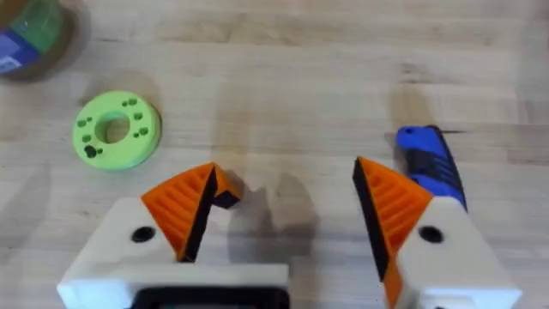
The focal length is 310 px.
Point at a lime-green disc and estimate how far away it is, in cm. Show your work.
Location: (118, 104)
Edge pixels: (73, 130), (159, 130)
Apparent size = 159 − 73 = 86 px
Physical size ≈ 9.2 cm
Depth = focal length × physical size / apparent size = 310 × 9.2 / 86 = 33.2 cm
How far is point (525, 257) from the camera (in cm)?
31.1
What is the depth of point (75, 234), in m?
0.324
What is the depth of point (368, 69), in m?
0.370
